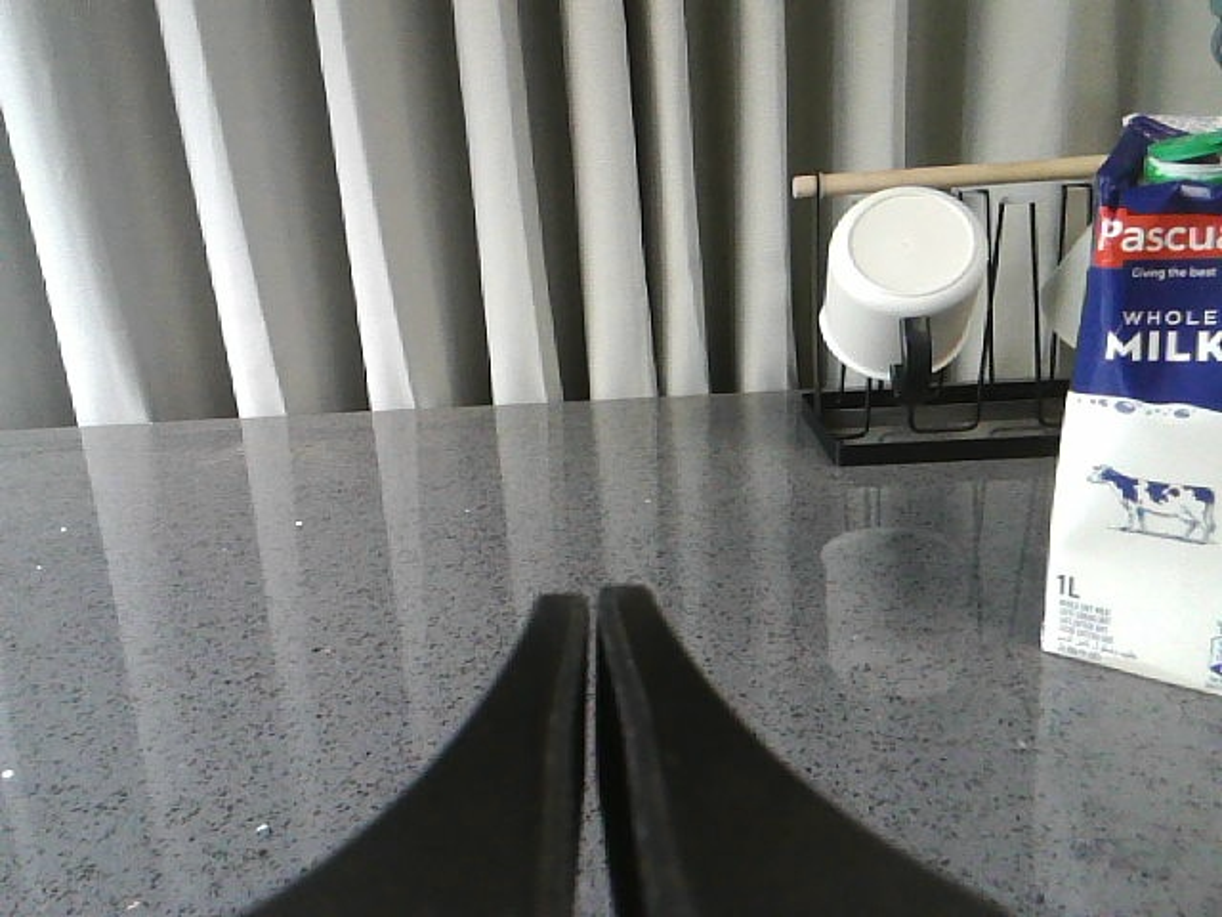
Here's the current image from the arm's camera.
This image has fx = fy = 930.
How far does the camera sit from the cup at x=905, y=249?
Around 0.543 metres.
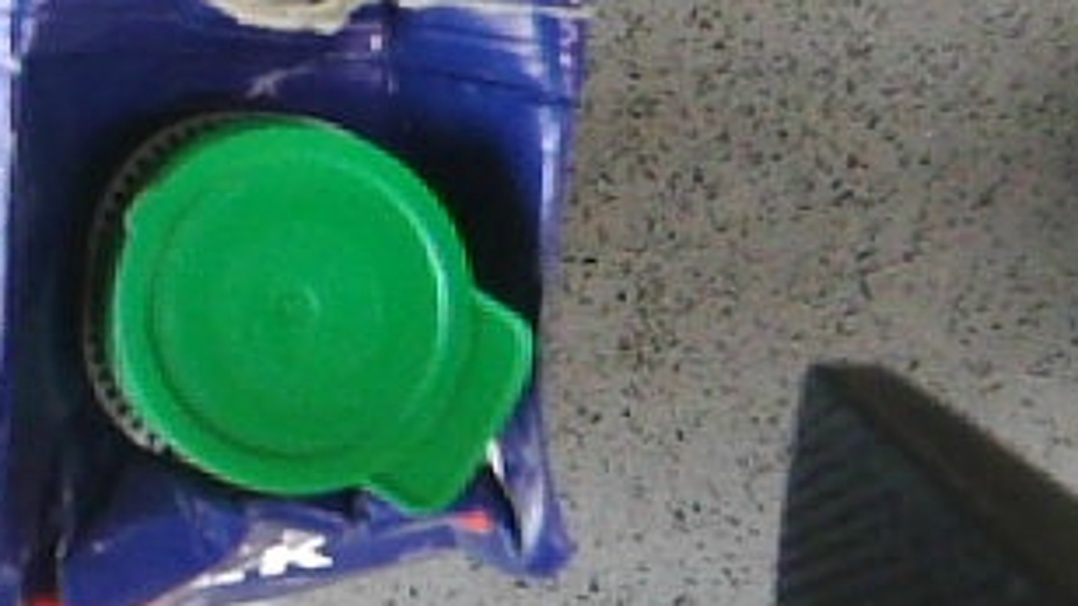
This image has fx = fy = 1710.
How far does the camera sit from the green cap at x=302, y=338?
Around 0.152 metres.
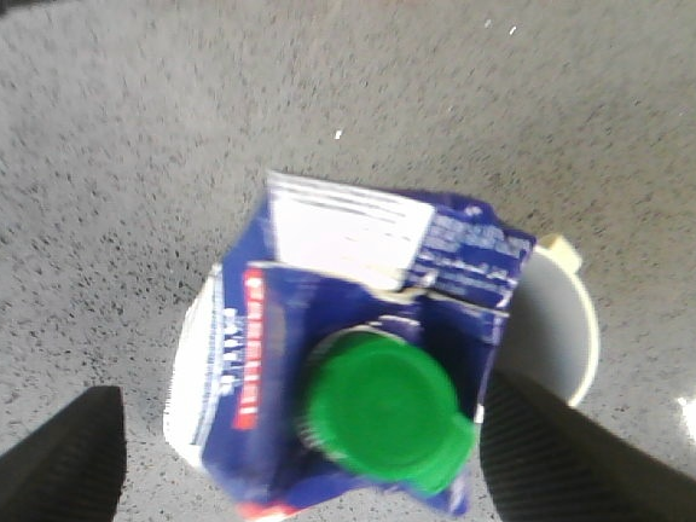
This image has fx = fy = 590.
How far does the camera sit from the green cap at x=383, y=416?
Around 0.124 metres.
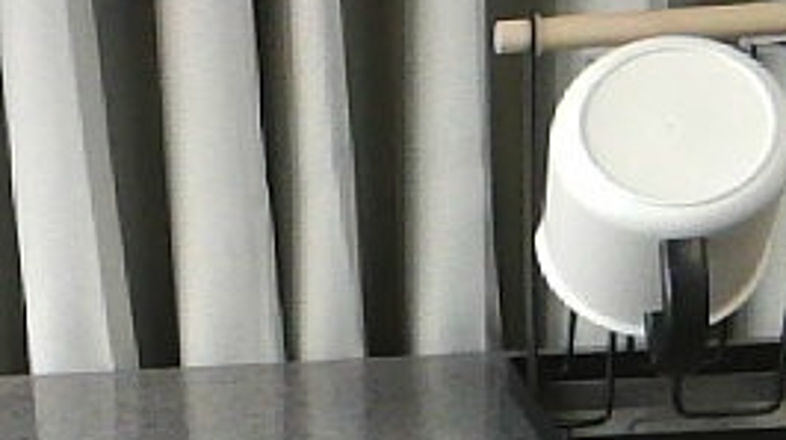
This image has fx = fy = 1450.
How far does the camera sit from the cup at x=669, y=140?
Around 0.542 metres.
